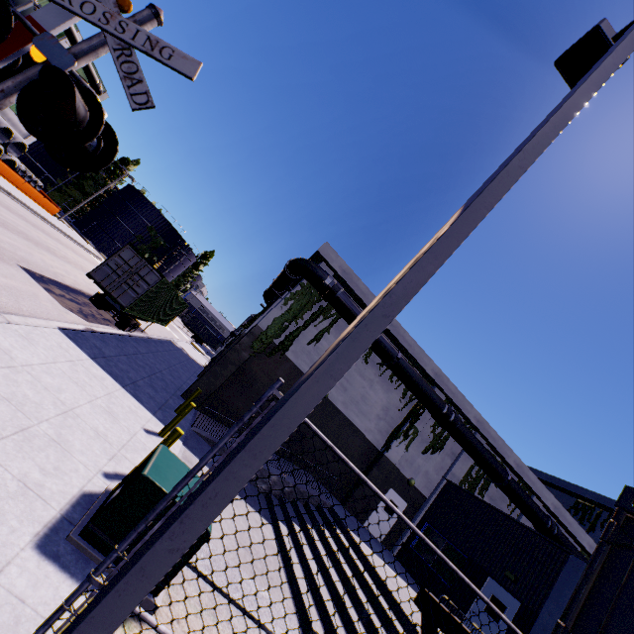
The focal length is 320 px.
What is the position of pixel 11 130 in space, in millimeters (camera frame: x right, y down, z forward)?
(-27355, -16715, 28375)

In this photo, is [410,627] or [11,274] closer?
[410,627]

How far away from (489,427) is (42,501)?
2098 cm

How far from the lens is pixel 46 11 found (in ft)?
11.5

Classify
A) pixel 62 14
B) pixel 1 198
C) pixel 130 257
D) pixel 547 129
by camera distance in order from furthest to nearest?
pixel 1 198 → pixel 130 257 → pixel 62 14 → pixel 547 129

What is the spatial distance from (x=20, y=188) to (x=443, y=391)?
40.8 meters

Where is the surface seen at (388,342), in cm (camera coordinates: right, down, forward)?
(387, 136, 1708)

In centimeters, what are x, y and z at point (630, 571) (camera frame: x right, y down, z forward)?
(184, 149, 186)

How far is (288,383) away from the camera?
55.4 feet

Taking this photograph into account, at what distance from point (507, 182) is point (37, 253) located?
69.8ft

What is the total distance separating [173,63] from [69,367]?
7446 mm

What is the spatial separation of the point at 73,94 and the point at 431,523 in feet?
69.5

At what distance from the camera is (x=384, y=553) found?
1482 cm

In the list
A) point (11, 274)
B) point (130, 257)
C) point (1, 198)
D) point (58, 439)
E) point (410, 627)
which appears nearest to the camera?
point (58, 439)

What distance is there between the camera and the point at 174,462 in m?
5.29

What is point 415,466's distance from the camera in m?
18.3

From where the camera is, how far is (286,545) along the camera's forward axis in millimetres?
9359

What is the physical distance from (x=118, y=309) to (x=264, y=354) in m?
7.97

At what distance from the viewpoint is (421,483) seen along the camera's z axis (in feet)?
60.0

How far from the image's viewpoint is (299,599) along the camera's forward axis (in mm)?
7410

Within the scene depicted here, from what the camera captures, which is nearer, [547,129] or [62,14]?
[547,129]

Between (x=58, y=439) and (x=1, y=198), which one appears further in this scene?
(x=1, y=198)

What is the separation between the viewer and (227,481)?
1.97 metres
